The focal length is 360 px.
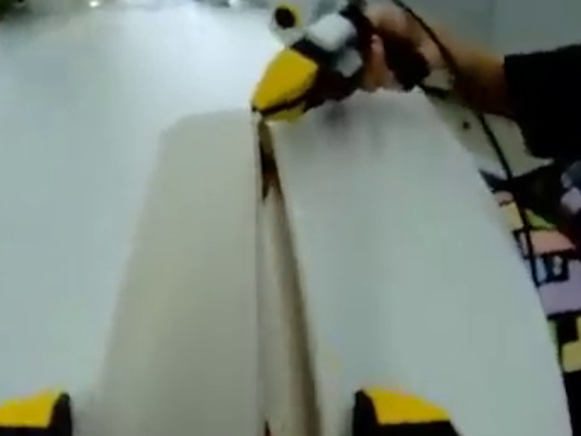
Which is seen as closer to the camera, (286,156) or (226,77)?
(286,156)

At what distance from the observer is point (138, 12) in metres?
0.54

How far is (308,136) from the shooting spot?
0.26 m

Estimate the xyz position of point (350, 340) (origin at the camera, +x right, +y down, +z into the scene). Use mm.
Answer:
(28, 52, 148)

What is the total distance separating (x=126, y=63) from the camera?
1.104 ft

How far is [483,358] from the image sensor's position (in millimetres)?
150

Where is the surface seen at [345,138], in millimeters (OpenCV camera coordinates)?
(44, -61, 267)

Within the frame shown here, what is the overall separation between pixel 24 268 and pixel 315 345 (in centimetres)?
14.7

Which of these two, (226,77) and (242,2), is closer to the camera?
(226,77)

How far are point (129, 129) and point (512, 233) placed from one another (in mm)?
292

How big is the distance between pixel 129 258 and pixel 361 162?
0.546 feet

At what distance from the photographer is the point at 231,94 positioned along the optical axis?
0.30m

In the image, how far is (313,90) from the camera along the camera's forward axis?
219mm

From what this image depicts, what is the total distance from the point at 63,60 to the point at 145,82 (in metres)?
0.16

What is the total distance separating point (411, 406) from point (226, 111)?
9.59 inches

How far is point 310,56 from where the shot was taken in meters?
0.20

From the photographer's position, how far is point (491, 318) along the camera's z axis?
0.554 feet

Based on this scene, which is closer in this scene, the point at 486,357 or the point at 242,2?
the point at 486,357

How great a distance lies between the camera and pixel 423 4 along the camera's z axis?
6.118 feet

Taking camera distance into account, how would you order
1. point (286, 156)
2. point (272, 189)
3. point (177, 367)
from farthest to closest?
point (286, 156), point (272, 189), point (177, 367)

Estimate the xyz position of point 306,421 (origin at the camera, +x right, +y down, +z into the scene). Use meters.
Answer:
(0.009, 0.076, 0.119)

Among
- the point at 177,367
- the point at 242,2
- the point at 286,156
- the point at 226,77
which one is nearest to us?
the point at 177,367

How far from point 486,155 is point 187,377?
217.7 cm
